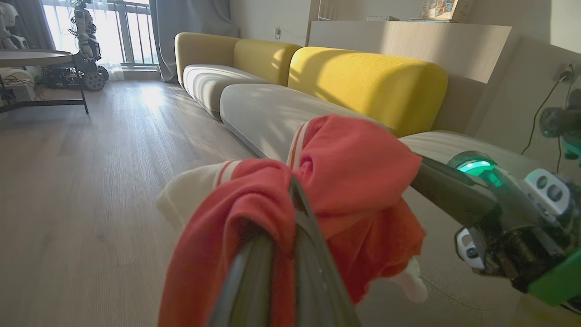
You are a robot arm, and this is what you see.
Q1. Depth reading at the surface at (106, 93)?
A1. About 2.41 m.

Q2. how far away is the surface at (75, 26) from the camera in this shot
A2. About 2.26 m.

Q3. If I'm looking through this camera, how far away is the surface at (369, 113)?
A3. About 1.28 m.

Q4. Range to the surface at (106, 109)?
A4. About 1.93 m.

